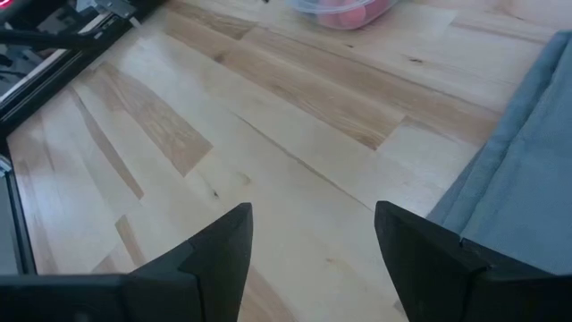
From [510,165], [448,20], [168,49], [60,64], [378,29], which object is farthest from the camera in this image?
[60,64]

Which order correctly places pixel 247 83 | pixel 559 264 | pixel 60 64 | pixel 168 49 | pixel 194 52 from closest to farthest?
pixel 559 264
pixel 247 83
pixel 194 52
pixel 168 49
pixel 60 64

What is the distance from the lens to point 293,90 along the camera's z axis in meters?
0.318

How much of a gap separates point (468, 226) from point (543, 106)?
10.4 cm

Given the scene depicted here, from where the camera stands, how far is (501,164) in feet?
0.645

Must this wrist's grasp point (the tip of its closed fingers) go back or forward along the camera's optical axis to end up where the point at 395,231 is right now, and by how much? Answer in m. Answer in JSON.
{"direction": "back", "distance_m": 0.021}

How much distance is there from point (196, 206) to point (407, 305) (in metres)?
0.238

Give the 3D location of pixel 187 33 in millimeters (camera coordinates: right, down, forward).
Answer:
(-161, -209, 469)

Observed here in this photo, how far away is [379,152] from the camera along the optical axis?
0.246m

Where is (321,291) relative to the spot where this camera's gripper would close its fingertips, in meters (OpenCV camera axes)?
(0.014, 0.073, 0.099)

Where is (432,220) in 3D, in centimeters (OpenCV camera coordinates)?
(10.2, 4.0, 20.3)

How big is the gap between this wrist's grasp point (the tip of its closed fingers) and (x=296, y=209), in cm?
13.9

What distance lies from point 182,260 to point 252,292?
180 millimetres

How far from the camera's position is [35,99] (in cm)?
52.0

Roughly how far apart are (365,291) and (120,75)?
19.33 inches

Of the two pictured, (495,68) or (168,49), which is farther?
(168,49)

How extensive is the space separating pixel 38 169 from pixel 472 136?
1.794 feet

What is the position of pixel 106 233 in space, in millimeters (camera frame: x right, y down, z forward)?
(-194, 75, 311)

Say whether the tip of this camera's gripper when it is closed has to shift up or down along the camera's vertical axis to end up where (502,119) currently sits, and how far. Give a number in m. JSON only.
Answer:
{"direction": "up", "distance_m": 0.051}

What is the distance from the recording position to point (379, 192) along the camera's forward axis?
0.750ft

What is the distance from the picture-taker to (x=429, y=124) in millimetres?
242

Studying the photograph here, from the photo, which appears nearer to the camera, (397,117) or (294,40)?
(397,117)

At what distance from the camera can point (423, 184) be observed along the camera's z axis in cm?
22.0

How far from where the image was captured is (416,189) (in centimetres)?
22.0

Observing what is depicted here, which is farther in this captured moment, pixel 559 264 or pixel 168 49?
pixel 168 49

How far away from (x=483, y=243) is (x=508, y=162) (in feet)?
0.200

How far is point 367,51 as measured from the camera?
0.308 m
